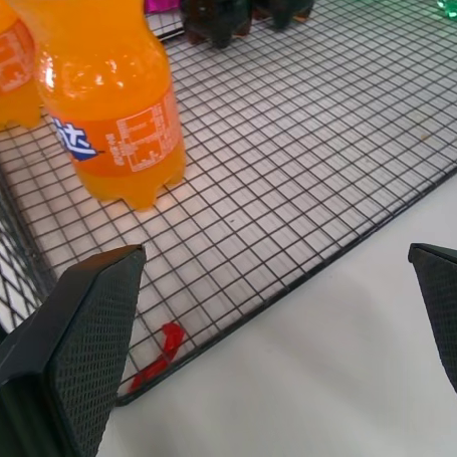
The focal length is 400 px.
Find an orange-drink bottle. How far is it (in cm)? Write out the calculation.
Position in the image: (102, 75)
Edges: (44, 102), (164, 54)
Span in the image = sqrt((164 - 44)^2 + (102 - 54)^2) = 129 px
True span: about 6.0 cm
Distance = focal length * true span / span in the image = 400 * 6.0 / 129 = 18.6 cm
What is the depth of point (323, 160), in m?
0.252
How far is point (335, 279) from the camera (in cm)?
19.6
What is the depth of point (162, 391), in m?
0.166
